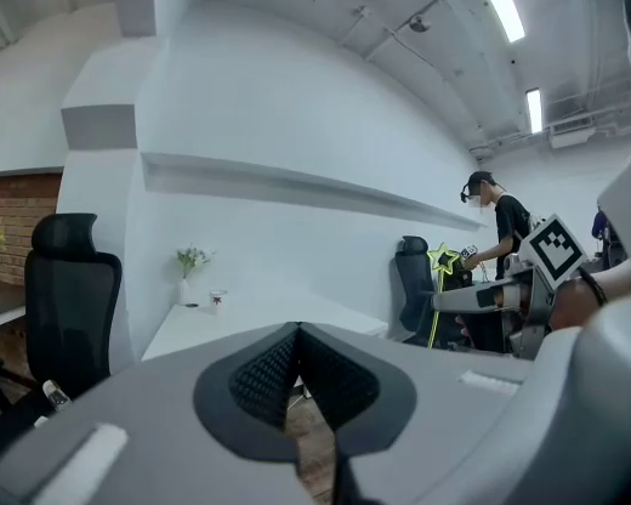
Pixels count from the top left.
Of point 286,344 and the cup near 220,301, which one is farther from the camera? The cup near 220,301.
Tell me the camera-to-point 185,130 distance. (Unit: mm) Roughly 636 mm.
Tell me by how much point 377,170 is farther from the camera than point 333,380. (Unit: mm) Roughly 1203 mm.
